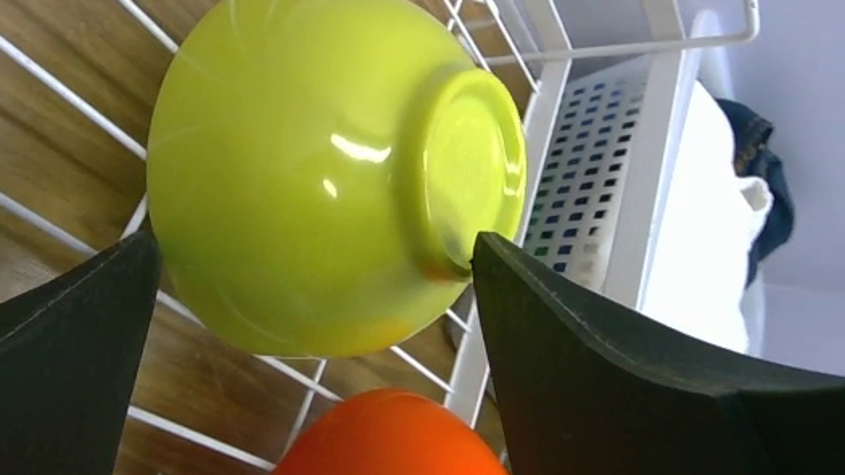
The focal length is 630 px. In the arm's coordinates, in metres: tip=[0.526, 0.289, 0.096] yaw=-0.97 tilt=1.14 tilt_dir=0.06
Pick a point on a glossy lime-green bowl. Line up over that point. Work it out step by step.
Glossy lime-green bowl: at (337, 152)
Going straight down, the gripper lands at: (310, 247)
Offset right in the picture ≈ -0.007 m, after correcting for the viewing angle (in raw pixels, the point is right of the landing spot)
Offset up in the picture ≈ 0.022 m
Picture right, in the arm's axes = (cos(yaw), sin(yaw)) = (cos(-0.97), sin(-0.97)) = (0.565, -0.825)
Picture up, in the arm's axes = (-sin(yaw), cos(yaw)) = (0.825, 0.565)
Move = offset right × picture right + offset up × picture up = -0.007 × (0.565, -0.825) + 0.022 × (0.825, 0.565) = (0.014, 0.018) m
New position = tip + move = (0.526, 0.289) + (0.014, 0.018) = (0.540, 0.307) m
Length of the move = √(0.014² + 0.018²) = 0.023 m
Lined up before moving (within 0.02 m)? 0.023 ≥ 0.02, so no
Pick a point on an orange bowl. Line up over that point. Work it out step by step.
Orange bowl: at (390, 470)
Going straight down, the gripper lands at: (310, 247)
Offset right in the picture ≈ 0.043 m
Offset up in the picture ≈ -0.070 m
Picture right, in the arm's axes = (cos(yaw), sin(yaw)) = (cos(-0.97), sin(-0.97)) = (0.565, -0.825)
Picture up, in the arm's axes = (-sin(yaw), cos(yaw)) = (0.825, 0.565)
Move = offset right × picture right + offset up × picture up = 0.043 × (0.565, -0.825) + (-0.070) × (0.825, 0.565) = (-0.033, -0.075) m
New position = tip + move = (0.526, 0.289) + (-0.033, -0.075) = (0.493, 0.214) m
Length of the move = √((-0.033)² + (-0.075)²) = 0.082 m
Lined up before moving (within 0.02 m)? 0.082 ≥ 0.02, so no
